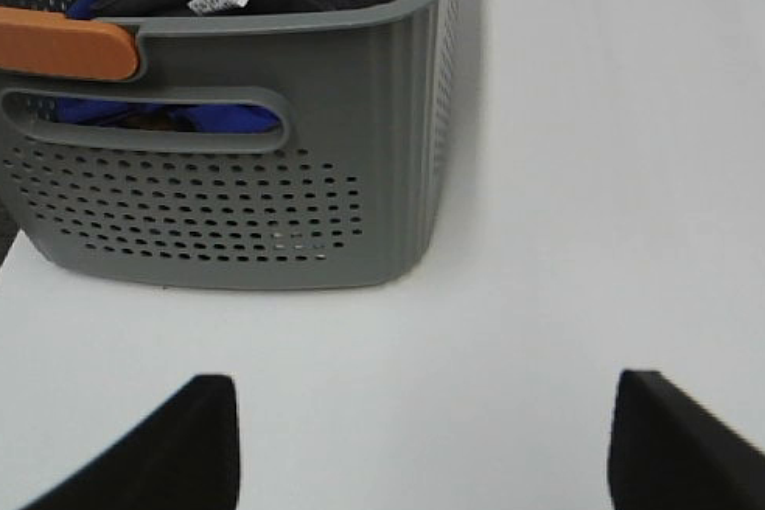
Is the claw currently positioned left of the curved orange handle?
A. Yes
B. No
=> B
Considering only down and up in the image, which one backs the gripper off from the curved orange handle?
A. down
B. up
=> A
